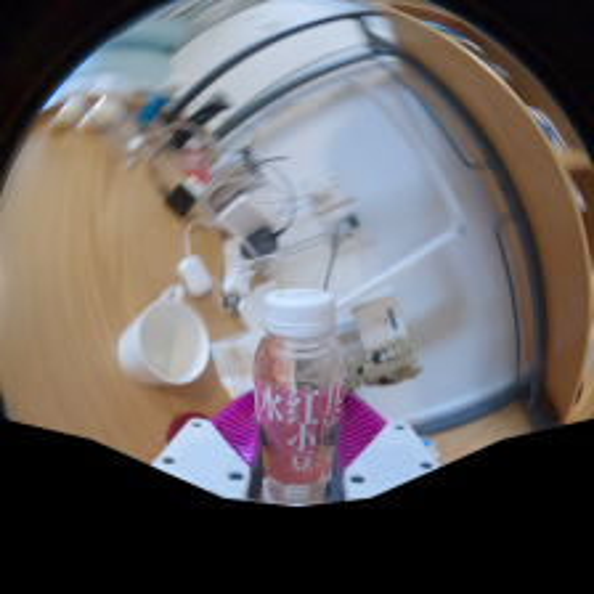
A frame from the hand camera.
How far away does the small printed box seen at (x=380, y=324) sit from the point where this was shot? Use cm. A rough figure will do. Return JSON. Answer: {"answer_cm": 39}
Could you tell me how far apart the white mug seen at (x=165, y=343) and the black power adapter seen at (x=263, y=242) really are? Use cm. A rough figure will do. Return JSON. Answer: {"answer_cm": 23}
